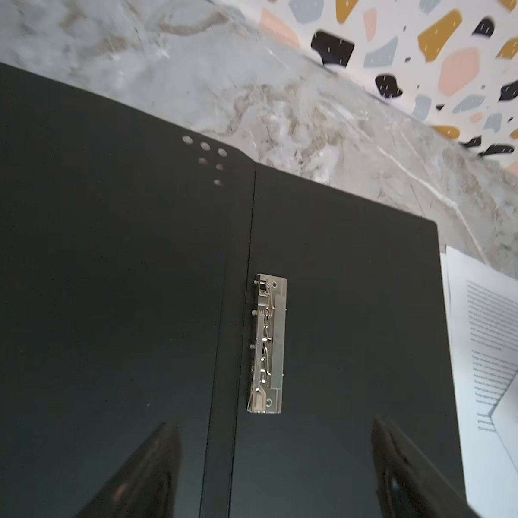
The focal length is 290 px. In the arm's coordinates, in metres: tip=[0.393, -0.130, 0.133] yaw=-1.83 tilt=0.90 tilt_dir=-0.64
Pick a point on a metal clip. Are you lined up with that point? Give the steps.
Metal clip: at (272, 286)
Going straight down, the gripper lands at: (198, 413)
Gap right in the picture ≈ 0.053 m
Gap up in the picture ≈ 0.088 m
Picture right, in the arm's axes = (cos(yaw), sin(yaw)) = (cos(-1.83), sin(-1.83)) = (-0.256, -0.967)
Picture up, in the arm's axes = (-sin(yaw), cos(yaw)) = (0.967, -0.256)
Move = gap right × picture right + gap up × picture up = 0.053 × (-0.256, -0.967) + 0.088 × (0.967, -0.256) = (0.072, -0.074) m
New position = tip + move = (0.393, -0.130) + (0.072, -0.074) = (0.465, -0.204) m
Distance to move = √(0.072² + (-0.074)²) = 0.103 m
Lined up (within 0.02 m)? 0.103 ≥ 0.02, so no
